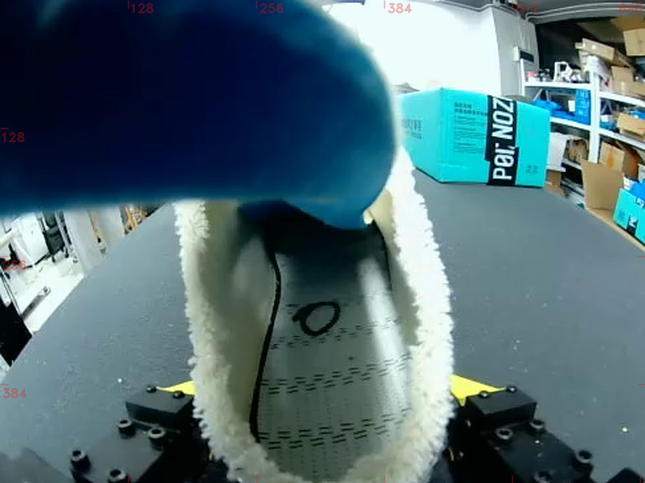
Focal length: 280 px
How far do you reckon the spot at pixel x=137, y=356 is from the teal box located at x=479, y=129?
Approximately 46.3 centimeters.
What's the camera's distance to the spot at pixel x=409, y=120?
Approximately 47.4 centimeters.
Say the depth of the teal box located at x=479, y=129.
Approximately 34.2 centimeters.
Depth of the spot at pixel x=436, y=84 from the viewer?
Approximately 284.9 centimeters.
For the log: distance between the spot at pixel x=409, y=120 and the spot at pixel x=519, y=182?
Approximately 23.0 centimeters.
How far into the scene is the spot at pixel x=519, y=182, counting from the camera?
Approximately 37.5 centimeters.
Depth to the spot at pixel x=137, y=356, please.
Approximately 12.6 centimeters.
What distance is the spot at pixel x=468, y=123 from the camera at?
Approximately 33.9 centimeters.
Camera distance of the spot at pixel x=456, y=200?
Approximately 31.5 centimeters.
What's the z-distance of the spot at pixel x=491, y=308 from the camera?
Approximately 13.9 centimeters.
